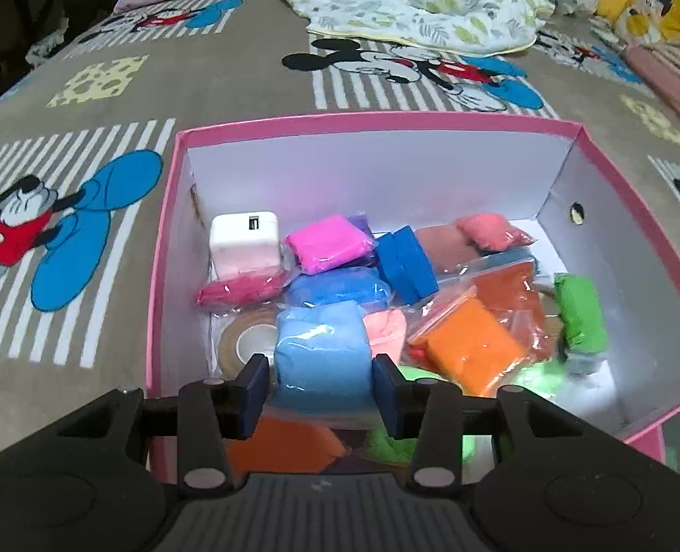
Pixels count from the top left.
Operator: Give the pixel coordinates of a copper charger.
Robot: Not in this picture.
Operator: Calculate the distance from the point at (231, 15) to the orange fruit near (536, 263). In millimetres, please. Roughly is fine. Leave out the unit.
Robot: Not in this picture.
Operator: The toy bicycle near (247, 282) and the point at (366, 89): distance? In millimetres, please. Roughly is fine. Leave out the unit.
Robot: No toy bicycle visible.
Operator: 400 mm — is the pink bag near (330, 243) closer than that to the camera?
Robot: Yes.
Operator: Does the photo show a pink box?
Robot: Yes.
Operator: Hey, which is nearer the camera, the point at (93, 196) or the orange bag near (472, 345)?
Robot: orange bag near (472, 345)
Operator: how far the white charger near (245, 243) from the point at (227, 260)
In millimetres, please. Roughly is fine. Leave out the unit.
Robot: 18
